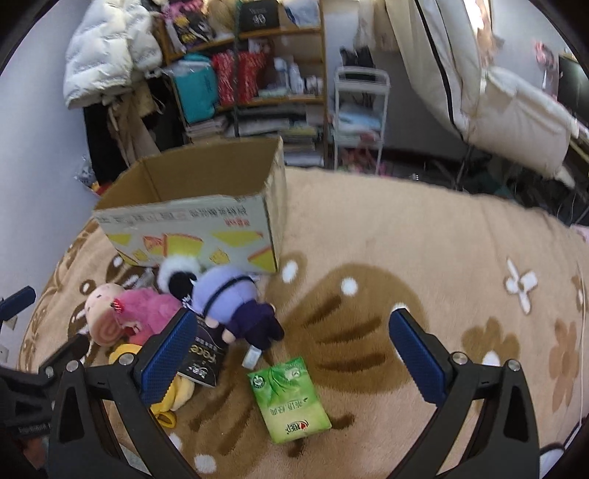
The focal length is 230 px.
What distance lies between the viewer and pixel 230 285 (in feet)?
0.709

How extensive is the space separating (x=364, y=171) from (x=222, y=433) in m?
1.079

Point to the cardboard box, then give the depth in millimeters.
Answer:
[191, 228], 218 millimeters

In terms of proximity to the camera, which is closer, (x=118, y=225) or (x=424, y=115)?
(x=118, y=225)

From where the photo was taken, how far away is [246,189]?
0.346 metres

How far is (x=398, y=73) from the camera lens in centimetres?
81.5

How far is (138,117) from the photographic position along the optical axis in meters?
0.772

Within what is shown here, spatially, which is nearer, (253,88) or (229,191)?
(229,191)

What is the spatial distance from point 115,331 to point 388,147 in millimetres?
1439

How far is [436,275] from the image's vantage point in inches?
9.98

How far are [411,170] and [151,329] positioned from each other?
4.390 feet

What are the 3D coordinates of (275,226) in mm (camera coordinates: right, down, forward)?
(-19, -19, 238)

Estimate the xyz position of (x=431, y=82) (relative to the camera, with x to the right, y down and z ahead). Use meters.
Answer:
(0.406, -0.478, 0.448)

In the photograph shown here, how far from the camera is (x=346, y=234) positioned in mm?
310

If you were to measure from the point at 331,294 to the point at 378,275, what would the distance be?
0.064 meters

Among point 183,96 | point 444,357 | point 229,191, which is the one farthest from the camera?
point 183,96

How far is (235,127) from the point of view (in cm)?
82.8

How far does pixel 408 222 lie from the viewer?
1.049 ft
